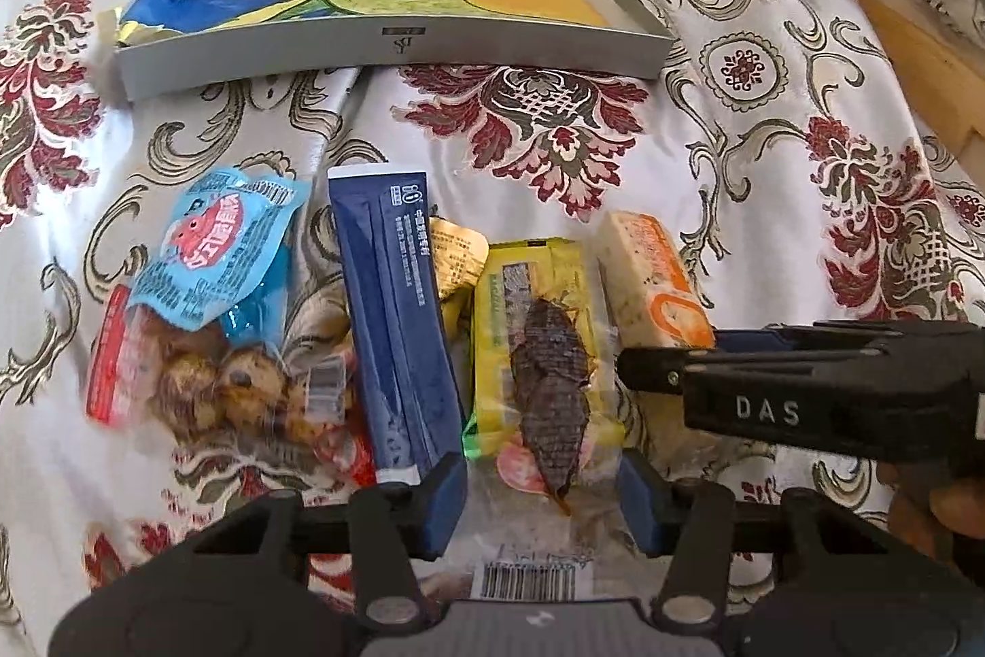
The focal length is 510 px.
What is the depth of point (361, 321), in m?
0.18
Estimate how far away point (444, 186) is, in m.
0.24
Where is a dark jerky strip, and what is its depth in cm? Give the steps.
Location: (551, 386)
Edges: (516, 402), (587, 397)
Span in pixels = √((587 − 516)² + (402 − 397)²) = 71 px
True span ≈ 2.4 cm
Distance = focal length × true span / span in pixels = 510 × 2.4 / 71 = 17.2 cm
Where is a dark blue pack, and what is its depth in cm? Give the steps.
Location: (395, 311)
Edges: (352, 328), (441, 314)
Span in pixels = √((441 − 352)² + (328 − 314)²) = 90 px
True span ≈ 3.4 cm
Distance = focal length × true span / span in pixels = 510 × 3.4 / 90 = 19.3 cm
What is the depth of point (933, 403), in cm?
9.4
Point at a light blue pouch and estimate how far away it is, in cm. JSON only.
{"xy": [218, 249], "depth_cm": 16.8}
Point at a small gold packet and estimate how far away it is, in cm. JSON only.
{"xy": [456, 256], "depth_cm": 21.2}
